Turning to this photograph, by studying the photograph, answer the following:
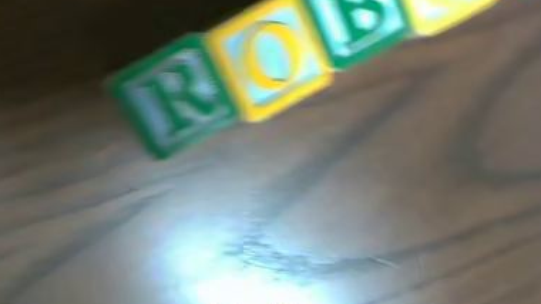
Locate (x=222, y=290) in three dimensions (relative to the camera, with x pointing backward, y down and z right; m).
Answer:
(-0.179, 0.055, -0.019)

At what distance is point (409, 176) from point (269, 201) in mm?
59

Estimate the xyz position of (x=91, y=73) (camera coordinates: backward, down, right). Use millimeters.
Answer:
(-153, -26, -60)

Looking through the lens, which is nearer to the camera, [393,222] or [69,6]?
[69,6]

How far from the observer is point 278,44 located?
0.138 meters

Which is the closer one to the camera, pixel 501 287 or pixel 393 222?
pixel 393 222

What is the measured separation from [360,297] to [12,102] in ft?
0.505

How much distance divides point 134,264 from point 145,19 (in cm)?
8.8

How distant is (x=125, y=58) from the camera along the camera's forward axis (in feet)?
0.508

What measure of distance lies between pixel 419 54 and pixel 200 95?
94 mm

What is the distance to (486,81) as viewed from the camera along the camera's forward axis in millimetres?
193

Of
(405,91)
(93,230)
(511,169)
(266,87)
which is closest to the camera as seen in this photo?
(266,87)

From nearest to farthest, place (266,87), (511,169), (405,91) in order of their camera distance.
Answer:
(266,87)
(405,91)
(511,169)

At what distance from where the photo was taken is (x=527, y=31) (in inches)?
7.63

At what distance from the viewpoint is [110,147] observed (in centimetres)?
15.9

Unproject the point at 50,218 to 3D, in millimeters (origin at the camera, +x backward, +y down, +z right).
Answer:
(-157, 23, -77)

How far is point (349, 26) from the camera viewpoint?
142 millimetres

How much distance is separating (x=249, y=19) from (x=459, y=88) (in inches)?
3.94

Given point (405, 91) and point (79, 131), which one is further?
point (405, 91)

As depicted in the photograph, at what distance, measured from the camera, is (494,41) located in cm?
19.1

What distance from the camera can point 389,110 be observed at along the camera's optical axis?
7.24 inches

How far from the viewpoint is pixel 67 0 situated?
0.147m
